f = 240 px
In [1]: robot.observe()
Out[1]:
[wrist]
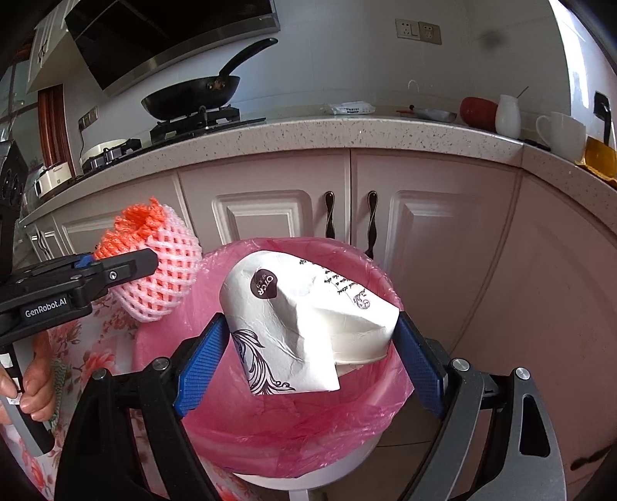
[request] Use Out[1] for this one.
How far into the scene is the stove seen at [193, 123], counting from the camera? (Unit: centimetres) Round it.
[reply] ~49 cm
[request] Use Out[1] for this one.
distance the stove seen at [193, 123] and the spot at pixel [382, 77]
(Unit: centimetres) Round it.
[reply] ~64 cm
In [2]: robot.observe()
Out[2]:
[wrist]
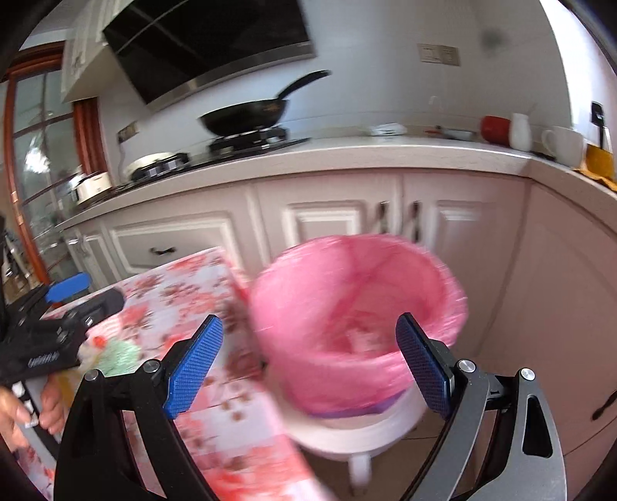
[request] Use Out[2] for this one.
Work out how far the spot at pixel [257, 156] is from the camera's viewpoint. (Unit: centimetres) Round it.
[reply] ~43 cm
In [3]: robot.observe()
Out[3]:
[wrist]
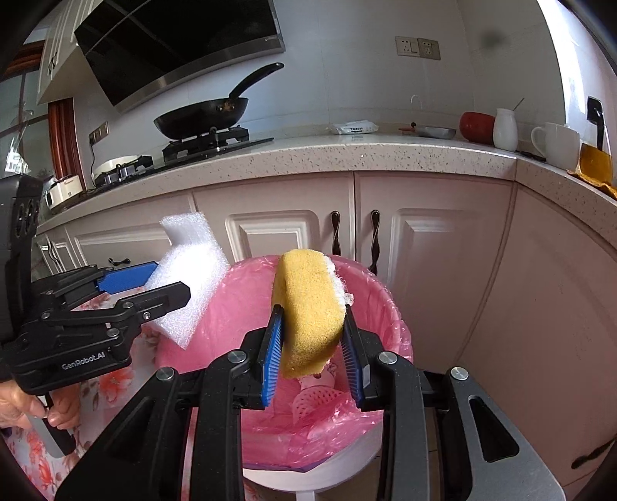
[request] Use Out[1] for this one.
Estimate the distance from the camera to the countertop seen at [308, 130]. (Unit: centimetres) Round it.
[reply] ~27 cm
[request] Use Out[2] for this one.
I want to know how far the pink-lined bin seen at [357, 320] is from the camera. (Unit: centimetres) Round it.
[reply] ~42 cm
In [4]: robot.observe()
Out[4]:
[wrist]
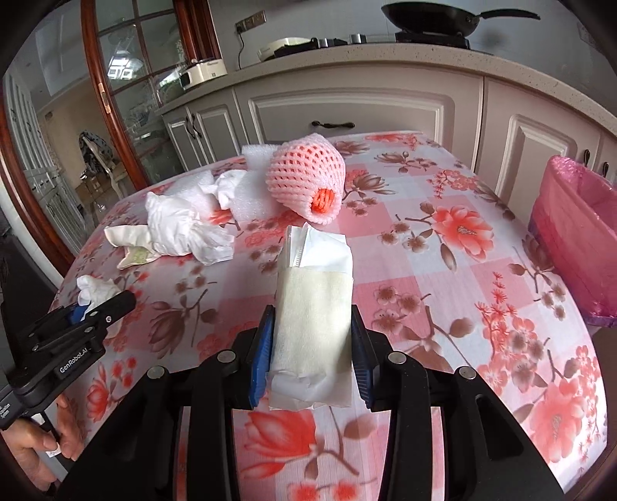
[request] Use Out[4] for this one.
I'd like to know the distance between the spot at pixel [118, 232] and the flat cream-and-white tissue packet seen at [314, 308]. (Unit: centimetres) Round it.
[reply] ~29 cm
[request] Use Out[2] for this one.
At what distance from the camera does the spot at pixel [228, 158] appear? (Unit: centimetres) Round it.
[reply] ~52 cm
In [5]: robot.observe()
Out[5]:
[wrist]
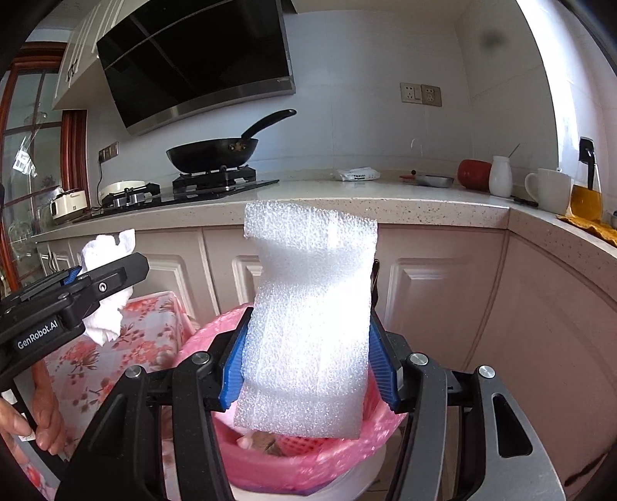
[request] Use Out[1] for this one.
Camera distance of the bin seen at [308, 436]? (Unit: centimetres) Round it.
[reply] ~10 cm
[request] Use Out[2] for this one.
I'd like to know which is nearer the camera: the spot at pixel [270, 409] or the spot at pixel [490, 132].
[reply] the spot at pixel [270, 409]
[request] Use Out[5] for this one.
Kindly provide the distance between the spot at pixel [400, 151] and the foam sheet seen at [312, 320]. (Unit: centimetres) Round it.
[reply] ~91 cm
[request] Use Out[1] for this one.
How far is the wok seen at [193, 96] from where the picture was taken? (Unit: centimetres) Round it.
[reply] ~44 cm
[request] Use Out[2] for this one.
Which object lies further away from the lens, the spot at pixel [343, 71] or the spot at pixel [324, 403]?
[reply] the spot at pixel [343, 71]
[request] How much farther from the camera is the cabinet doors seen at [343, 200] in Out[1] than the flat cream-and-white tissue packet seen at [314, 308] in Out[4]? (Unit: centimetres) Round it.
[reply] 24 cm
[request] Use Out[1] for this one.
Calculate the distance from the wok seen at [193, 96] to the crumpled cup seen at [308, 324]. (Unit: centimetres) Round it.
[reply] ~63 cm
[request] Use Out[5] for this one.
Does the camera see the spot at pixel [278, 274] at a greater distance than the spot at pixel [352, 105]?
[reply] no
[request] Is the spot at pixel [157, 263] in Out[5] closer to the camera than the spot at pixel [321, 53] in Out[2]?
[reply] yes
